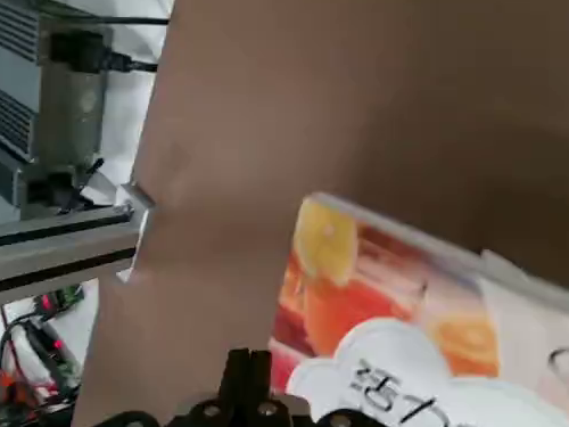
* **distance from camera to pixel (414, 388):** 16.8 centimeters
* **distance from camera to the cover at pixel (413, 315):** 16.5 centimeters
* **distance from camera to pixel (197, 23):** 28.5 centimeters
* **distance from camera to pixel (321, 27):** 23.3 centimeters
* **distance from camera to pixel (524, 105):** 18.4 centimeters
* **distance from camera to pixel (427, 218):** 21.5 centimeters
